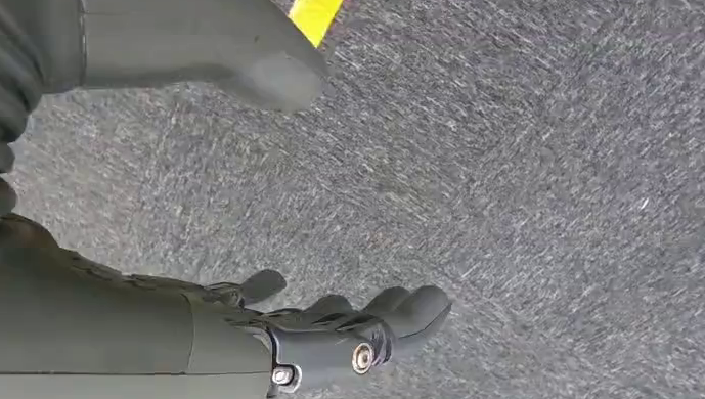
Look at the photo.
Comparing how far pixel (319,11) and pixel (680,303) are from the camera, the nearer is pixel (319,11).
Looking at pixel (681,31) and pixel (306,157), the one further back is pixel (306,157).
The camera sees pixel (501,120) at a depth of 666 mm.
The distance of pixel (629,89) from pixel (306,157) is about 476 mm.
From the lens, pixel (457,158) is about 705 mm away.
The actual distance between pixel (319,11) and pixel (681,31) is close to 462 mm.
The depth of pixel (629,89) is 615 mm.
